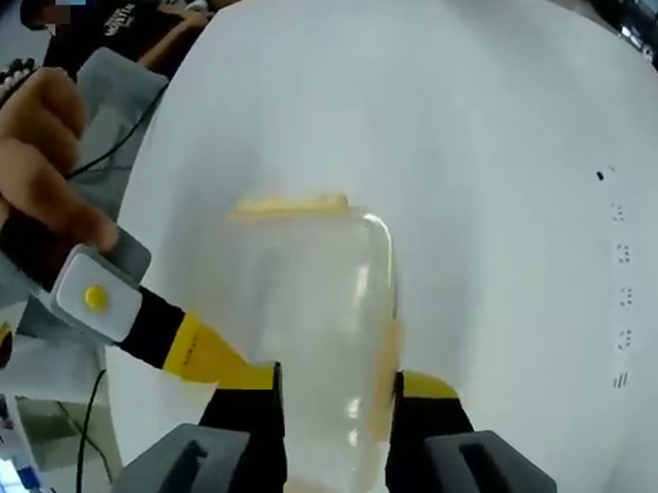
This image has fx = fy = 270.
(1) I'd like to know the distance between point (121,290) and point (560,228). (in metres)
Solution: 0.283 m
(2) How far is point (560,228) from me, looking through this camera? (in metres)
Solution: 0.163 m
(3) Who's closer to the camera, point (121,290) or point (148,73)?
Solution: point (121,290)
